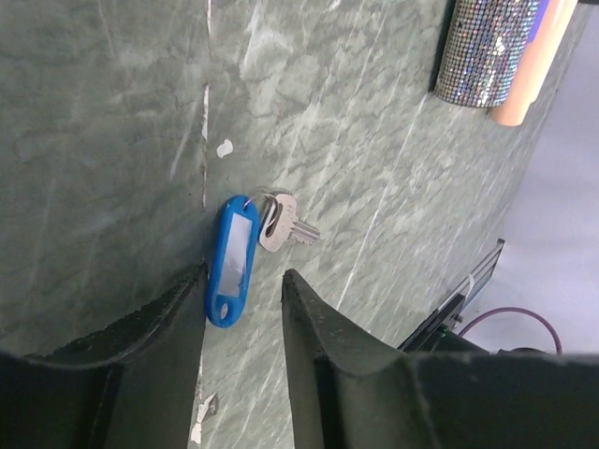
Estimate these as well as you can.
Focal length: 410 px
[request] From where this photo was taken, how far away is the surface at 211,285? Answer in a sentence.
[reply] Looking through the camera, the surface at 211,285 is about 14.4cm away.
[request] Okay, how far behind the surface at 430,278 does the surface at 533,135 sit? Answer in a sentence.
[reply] Relative to the camera, the surface at 533,135 is deeper than the surface at 430,278 by 13.3cm.
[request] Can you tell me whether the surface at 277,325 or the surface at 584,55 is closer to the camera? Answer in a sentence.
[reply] Of the surface at 277,325 and the surface at 584,55, the shallower in depth is the surface at 277,325.
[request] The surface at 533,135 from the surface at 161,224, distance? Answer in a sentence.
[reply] As the crow flies, the surface at 533,135 to the surface at 161,224 is 56.5cm.
